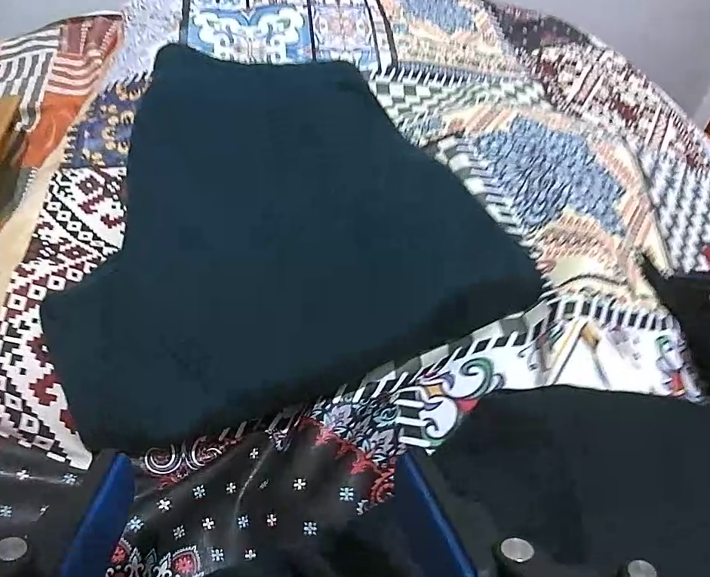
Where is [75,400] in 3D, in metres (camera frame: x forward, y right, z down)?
(0.198, -0.139, 0.055)

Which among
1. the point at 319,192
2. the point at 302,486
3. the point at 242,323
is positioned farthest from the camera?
the point at 319,192

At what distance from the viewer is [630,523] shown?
0.408 feet

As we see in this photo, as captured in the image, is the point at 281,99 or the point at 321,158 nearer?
the point at 321,158

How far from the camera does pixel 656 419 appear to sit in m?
0.151

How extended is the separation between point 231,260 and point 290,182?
7.8 cm

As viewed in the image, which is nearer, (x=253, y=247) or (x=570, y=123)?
(x=253, y=247)

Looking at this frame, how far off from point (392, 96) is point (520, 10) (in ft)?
1.099

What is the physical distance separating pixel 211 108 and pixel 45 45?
1.711 feet

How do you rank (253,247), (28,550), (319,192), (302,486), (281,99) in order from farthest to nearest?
1. (281,99)
2. (319,192)
3. (253,247)
4. (302,486)
5. (28,550)

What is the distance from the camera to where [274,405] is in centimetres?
21.8

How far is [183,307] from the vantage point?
232 mm

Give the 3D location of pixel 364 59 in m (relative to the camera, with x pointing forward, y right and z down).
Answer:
(0.457, 0.020, -0.244)

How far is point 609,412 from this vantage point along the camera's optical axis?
0.497ft

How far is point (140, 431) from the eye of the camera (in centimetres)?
20.2

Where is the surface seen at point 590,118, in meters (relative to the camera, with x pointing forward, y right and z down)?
(0.445, 0.267, -0.190)

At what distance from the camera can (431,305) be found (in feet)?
0.736

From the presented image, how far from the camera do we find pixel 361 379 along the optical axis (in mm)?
240

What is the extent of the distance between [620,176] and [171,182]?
1.126ft

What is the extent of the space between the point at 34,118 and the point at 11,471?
1.768ft

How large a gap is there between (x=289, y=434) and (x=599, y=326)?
0.167 metres

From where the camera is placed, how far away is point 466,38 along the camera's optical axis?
51.0 centimetres

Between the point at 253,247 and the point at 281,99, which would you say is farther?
the point at 281,99
